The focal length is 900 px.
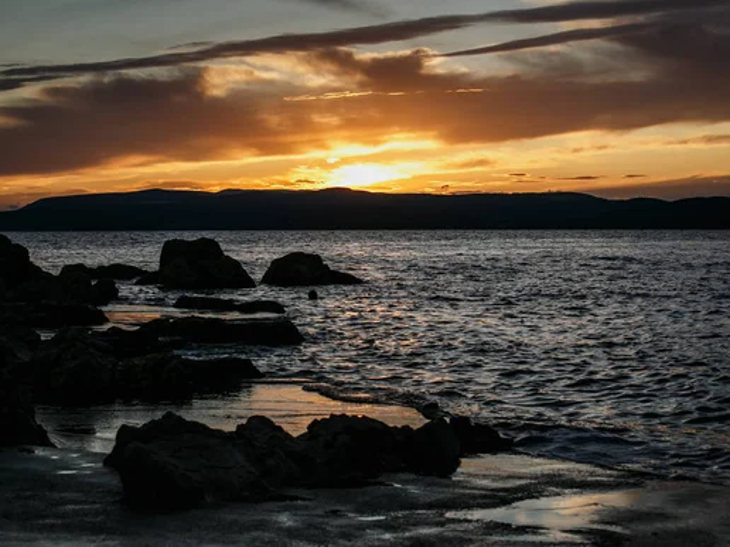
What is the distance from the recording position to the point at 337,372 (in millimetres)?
23836

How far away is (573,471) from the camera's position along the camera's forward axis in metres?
13.0

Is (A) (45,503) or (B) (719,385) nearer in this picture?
(A) (45,503)

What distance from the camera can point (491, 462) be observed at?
43.8 feet

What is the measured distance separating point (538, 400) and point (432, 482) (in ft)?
27.0

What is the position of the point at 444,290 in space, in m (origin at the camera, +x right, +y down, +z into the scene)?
(5.37, 1.14, 60.61)

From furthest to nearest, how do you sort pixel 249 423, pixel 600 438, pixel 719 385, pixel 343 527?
pixel 719 385
pixel 600 438
pixel 249 423
pixel 343 527

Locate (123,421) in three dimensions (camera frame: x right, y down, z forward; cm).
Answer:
(-423, 261, 1589)

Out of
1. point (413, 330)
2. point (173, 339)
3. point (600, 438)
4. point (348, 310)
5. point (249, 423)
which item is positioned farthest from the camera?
point (348, 310)

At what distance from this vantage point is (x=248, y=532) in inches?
356

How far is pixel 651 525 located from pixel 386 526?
300 cm

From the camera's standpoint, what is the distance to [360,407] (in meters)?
18.4

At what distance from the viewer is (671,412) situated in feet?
59.4

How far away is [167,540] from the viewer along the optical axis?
865 cm

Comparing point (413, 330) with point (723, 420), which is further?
point (413, 330)

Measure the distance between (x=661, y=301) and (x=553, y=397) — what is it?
31862 millimetres

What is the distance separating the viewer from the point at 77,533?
8.83 m

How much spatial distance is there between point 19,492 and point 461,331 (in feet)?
83.3

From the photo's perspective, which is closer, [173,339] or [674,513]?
[674,513]

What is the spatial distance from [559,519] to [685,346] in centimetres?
2076

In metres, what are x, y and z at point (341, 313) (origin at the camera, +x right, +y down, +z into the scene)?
(-1.11, 1.89, 43.07)

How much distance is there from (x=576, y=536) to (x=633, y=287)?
2137 inches

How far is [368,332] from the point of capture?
112 feet
